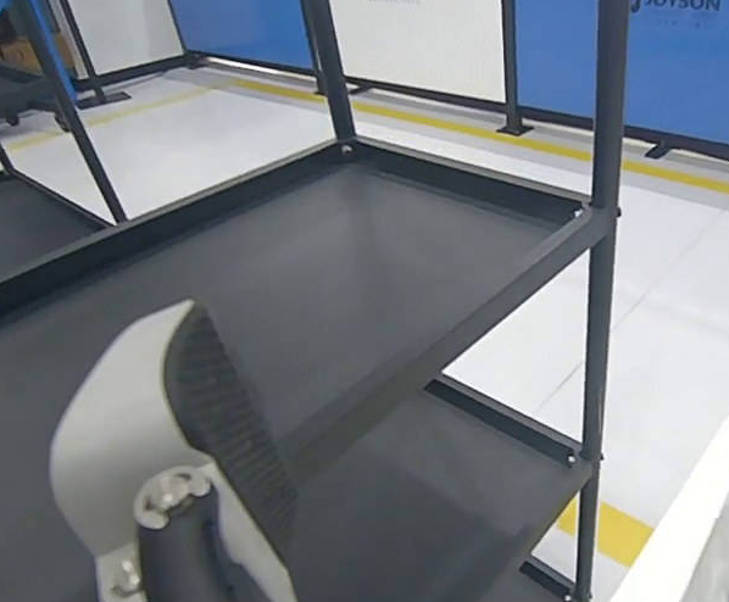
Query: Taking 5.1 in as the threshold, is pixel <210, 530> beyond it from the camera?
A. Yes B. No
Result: B
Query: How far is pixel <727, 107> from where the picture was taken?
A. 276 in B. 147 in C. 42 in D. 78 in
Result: D
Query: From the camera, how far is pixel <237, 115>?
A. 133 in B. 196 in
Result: A
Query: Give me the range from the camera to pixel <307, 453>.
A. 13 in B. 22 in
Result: A
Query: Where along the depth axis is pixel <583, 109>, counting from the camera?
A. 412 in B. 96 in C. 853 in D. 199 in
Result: B
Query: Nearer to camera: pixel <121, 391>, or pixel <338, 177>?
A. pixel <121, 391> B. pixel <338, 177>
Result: A
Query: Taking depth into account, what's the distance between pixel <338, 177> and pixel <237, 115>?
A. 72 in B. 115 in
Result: B
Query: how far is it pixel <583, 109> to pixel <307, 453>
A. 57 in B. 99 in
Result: B
